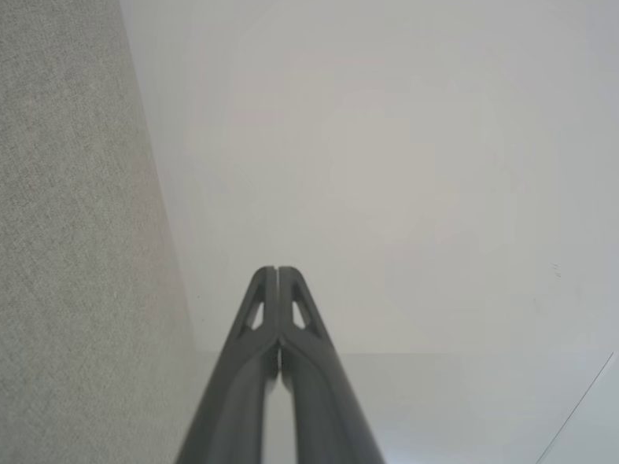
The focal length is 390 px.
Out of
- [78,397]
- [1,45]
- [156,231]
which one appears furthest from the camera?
[156,231]

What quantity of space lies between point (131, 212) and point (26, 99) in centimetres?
14.2

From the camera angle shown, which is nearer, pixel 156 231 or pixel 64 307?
pixel 64 307

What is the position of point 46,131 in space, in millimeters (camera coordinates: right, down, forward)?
(-146, -56, 203)

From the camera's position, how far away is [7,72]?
175mm

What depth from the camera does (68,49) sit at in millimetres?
232

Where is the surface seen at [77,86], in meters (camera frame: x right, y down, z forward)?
(-0.151, -0.095, 0.240)

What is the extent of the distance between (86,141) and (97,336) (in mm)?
131

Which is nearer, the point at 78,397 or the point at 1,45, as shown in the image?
the point at 1,45

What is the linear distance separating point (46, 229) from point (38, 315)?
0.153ft

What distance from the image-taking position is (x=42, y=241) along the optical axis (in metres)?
0.195

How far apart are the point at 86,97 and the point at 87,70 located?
0.020m

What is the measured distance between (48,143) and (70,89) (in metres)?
0.047

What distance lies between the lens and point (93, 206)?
0.252 m

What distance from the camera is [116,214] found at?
286 millimetres

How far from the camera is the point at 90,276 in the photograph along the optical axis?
0.796ft

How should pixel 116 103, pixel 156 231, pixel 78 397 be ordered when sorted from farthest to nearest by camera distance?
pixel 156 231, pixel 116 103, pixel 78 397

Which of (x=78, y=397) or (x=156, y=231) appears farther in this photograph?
(x=156, y=231)

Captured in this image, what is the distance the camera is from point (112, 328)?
0.270 meters

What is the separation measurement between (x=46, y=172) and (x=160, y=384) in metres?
0.246

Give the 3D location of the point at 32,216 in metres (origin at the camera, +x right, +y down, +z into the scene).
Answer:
(-0.144, -0.008, 0.189)

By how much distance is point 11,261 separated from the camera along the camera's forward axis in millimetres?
173

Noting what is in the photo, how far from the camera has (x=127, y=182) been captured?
1.032 feet
